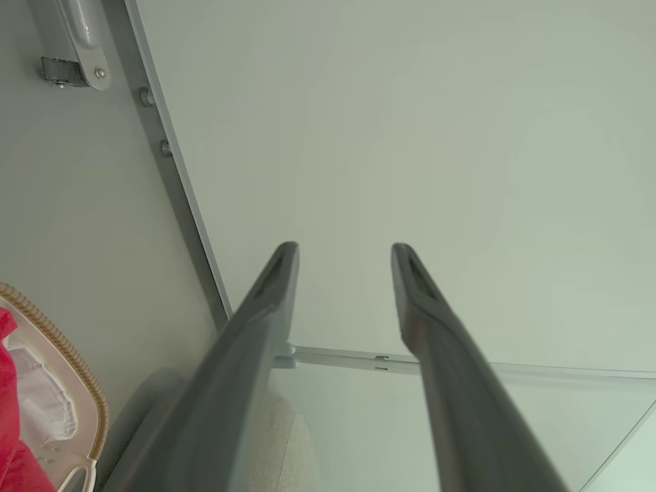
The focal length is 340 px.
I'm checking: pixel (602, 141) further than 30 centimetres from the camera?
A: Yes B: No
A
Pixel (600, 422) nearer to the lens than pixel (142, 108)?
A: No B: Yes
A
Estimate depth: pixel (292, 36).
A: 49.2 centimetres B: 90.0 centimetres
A
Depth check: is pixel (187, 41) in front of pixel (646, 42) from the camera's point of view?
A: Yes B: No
B
